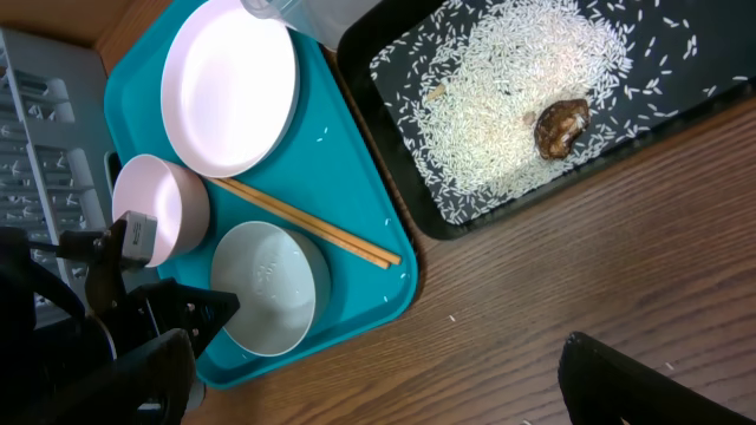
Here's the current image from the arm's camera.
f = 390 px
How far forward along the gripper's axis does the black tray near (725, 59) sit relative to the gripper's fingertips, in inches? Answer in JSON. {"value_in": 7.1}
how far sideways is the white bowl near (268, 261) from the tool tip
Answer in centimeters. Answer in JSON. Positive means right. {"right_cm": -10.9}
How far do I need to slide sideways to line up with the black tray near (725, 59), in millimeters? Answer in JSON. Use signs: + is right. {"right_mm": 215}
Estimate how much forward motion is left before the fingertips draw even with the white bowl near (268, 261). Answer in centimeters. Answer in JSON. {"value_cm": 25.9}
